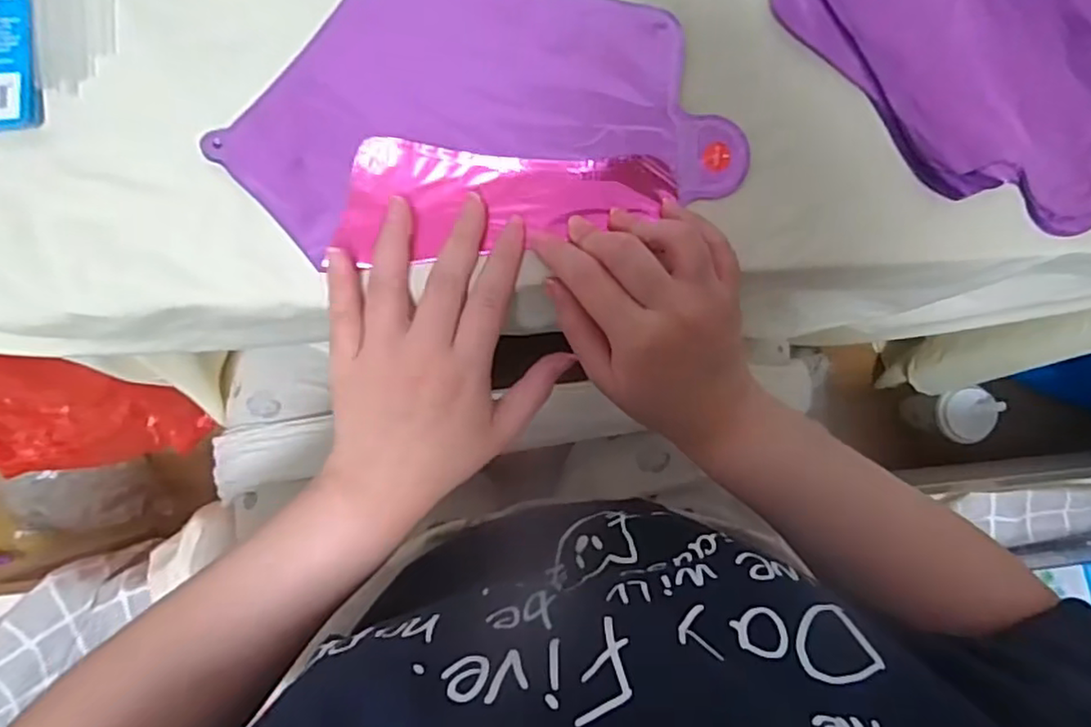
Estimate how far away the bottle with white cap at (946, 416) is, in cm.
102.2
